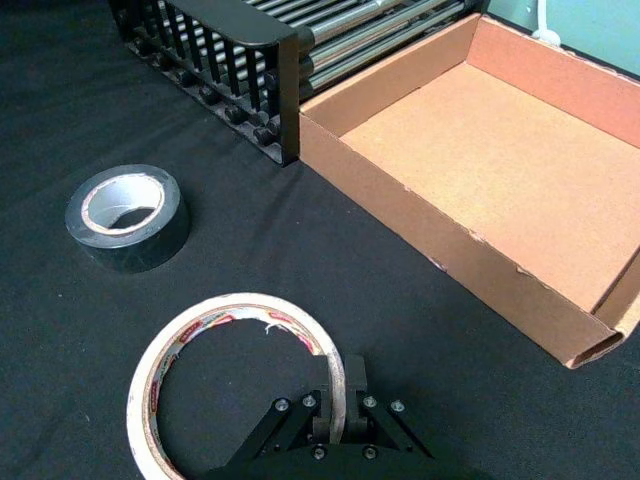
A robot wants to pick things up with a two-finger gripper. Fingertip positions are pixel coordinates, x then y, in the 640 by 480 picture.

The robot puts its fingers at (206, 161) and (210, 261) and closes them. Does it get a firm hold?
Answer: No

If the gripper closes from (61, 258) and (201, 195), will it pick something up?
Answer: Yes

